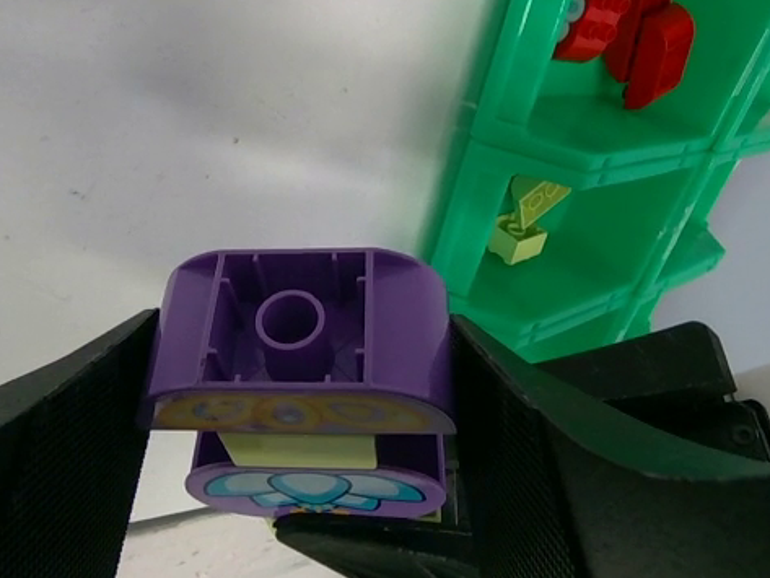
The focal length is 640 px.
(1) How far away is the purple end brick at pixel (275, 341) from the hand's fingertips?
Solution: Close to 0.7 inches.
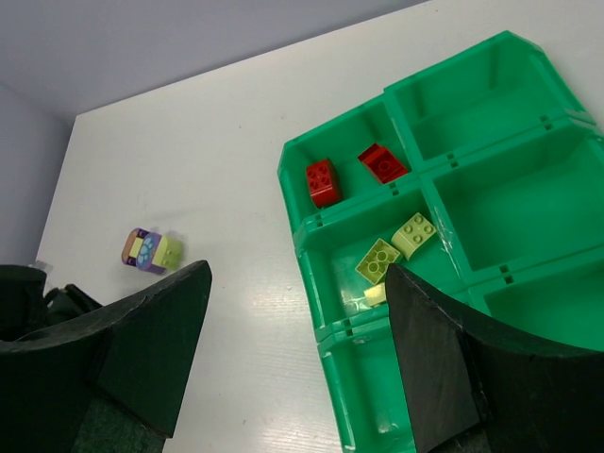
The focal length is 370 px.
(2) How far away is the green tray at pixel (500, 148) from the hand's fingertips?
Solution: Close to 11.4 inches.
